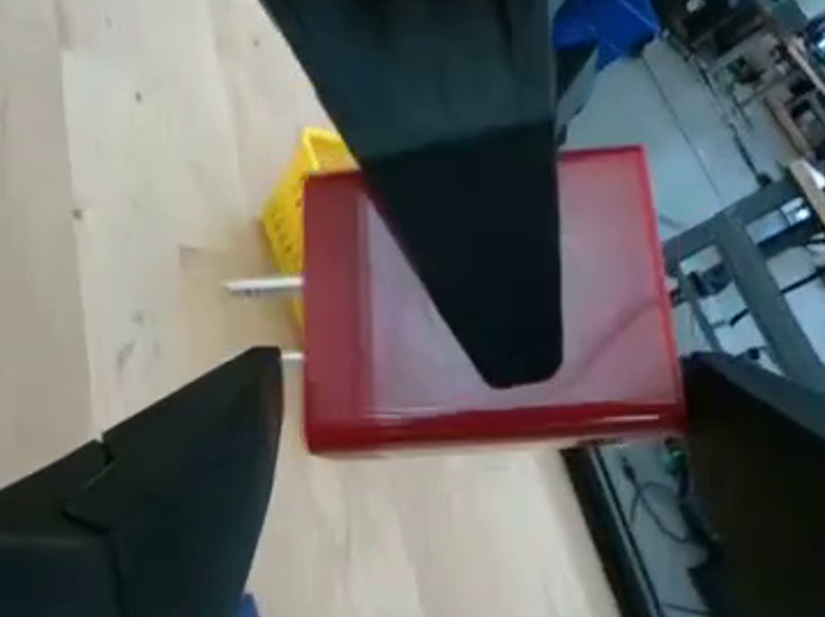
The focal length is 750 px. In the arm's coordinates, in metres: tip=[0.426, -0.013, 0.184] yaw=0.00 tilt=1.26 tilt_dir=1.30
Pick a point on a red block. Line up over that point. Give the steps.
Red block: at (397, 394)
Spot straight below the gripper: (477, 374)
Error right in the picture ≈ -0.015 m
Error up in the picture ≈ -0.011 m
Picture right, in the arm's axes = (cos(yaw), sin(yaw)) = (cos(0.00), sin(0.00)) = (1.000, 0.000)
Picture up, in the arm's axes = (-sin(yaw), cos(yaw)) = (0.000, 1.000)
Move = error right · picture right + error up · picture up = -0.015 · (1.000, 0.000) + (-0.011) · (0.000, 1.000) = (-0.015, -0.011) m
New position = tip + move = (0.426, -0.013) + (-0.015, -0.011) = (0.411, -0.024) m
Distance to move = √((-0.015)² + (-0.011)²) = 0.019 m
Lined up to begin with (within 0.02 m)? 0.019 < 0.02, so yes
